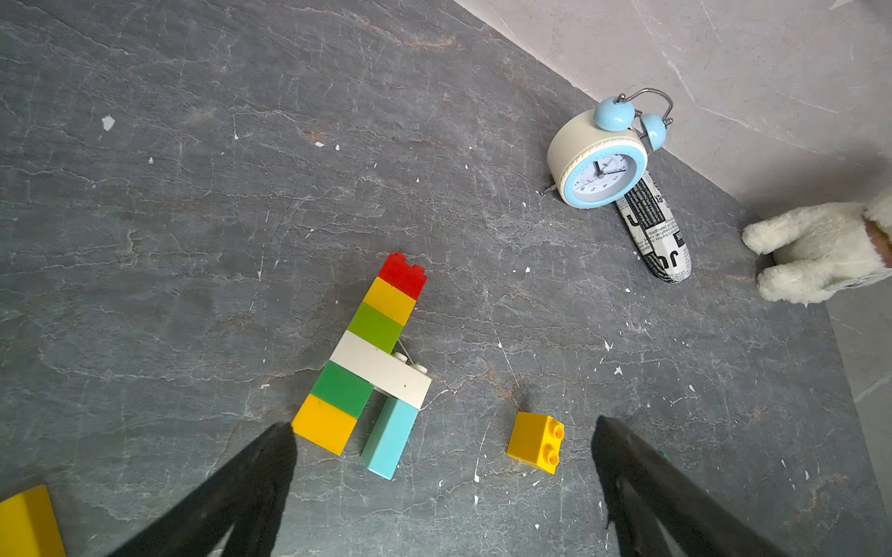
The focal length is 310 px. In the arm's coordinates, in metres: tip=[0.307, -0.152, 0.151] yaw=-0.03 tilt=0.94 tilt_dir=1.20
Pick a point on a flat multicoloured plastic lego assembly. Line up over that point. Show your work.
Flat multicoloured plastic lego assembly: pixel (376, 357)
Spot straight below the gripper: (361, 422)
Error right in the picture ≈ 0.000 m
Error up in the picture ≈ 0.036 m
Picture right, in the arm's axes = (cos(yaw), sin(yaw)) = (cos(-0.03), sin(-0.03)) = (1.000, -0.030)
Picture up, in the arm's axes = (-sin(yaw), cos(yaw)) = (0.030, 1.000)
Move = error right · picture right + error up · picture up = 0.000 · (1.000, -0.030) + 0.036 · (0.030, 1.000) = (0.001, 0.036) m
Goal = tip + move = (0.307, -0.152) + (0.001, 0.036) = (0.308, -0.116) m
Length of the move = √(0.001² + 0.036²) = 0.036 m
Lined up to begin with (within 0.02 m)? 0.036 ≥ 0.02, so no
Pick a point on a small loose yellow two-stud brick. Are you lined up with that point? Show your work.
Small loose yellow two-stud brick: pixel (534, 441)
Spot straight below the gripper: (361, 422)
Error right in the picture ≈ 0.118 m
Error up in the picture ≈ -0.012 m
Picture right, in the arm's axes = (cos(yaw), sin(yaw)) = (cos(-0.03), sin(-0.03)) = (1.000, -0.030)
Picture up, in the arm's axes = (-sin(yaw), cos(yaw)) = (0.030, 1.000)
Move = error right · picture right + error up · picture up = 0.118 · (1.000, -0.030) + (-0.012) · (0.030, 1.000) = (0.118, -0.016) m
Goal = tip + move = (0.307, -0.152) + (0.118, -0.016) = (0.425, -0.168) m
Length of the move = √(0.118² + (-0.016)²) = 0.119 m
Lined up (within 0.02 m)? 0.119 ≥ 0.02, so no
